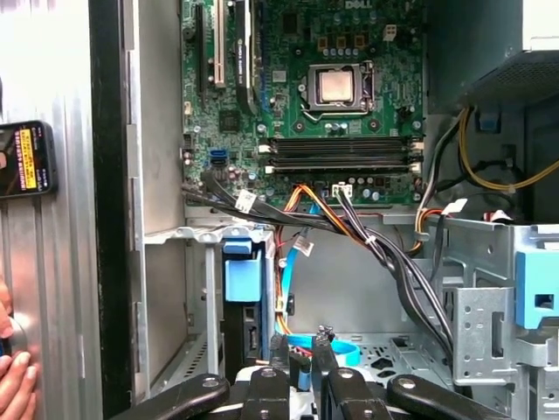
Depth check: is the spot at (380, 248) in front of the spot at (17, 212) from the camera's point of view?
Yep
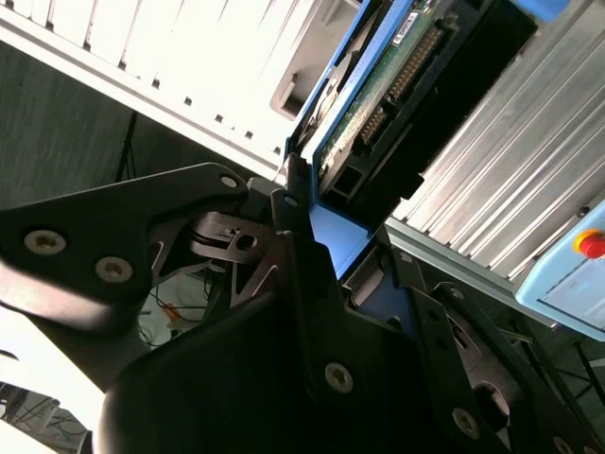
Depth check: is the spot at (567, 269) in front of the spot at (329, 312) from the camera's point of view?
Nope
